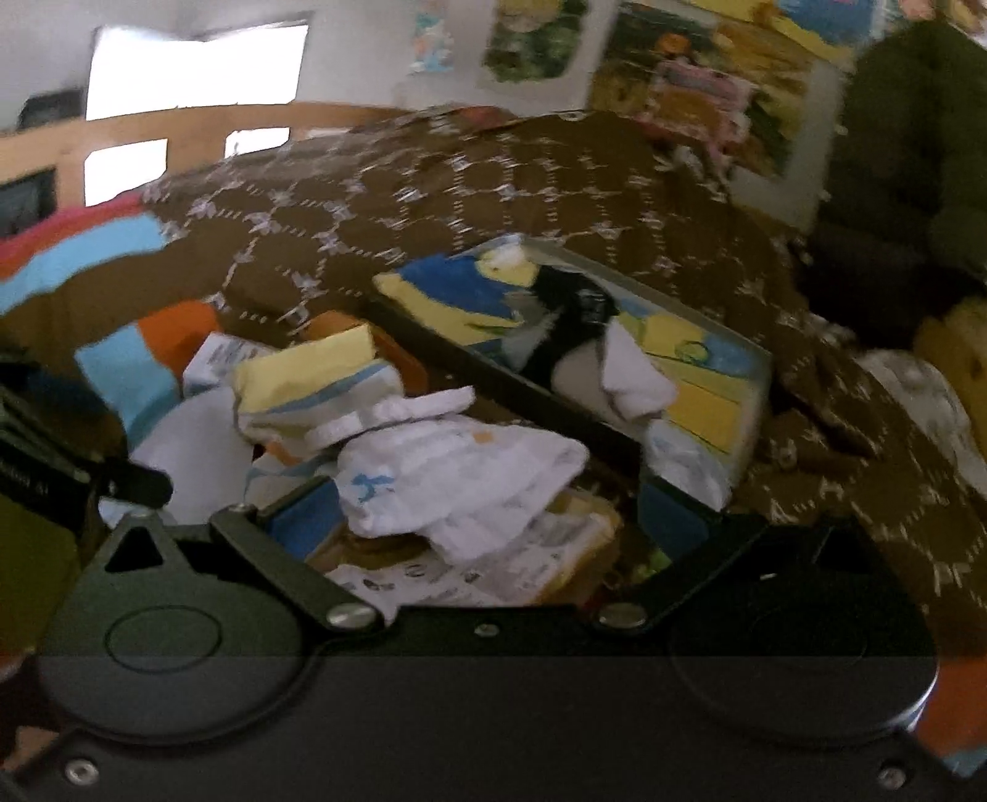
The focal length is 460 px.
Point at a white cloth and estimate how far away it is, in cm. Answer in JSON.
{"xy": [464, 483], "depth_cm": 21.7}
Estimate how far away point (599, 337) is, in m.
0.356
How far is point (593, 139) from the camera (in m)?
0.707
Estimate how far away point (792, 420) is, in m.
0.393
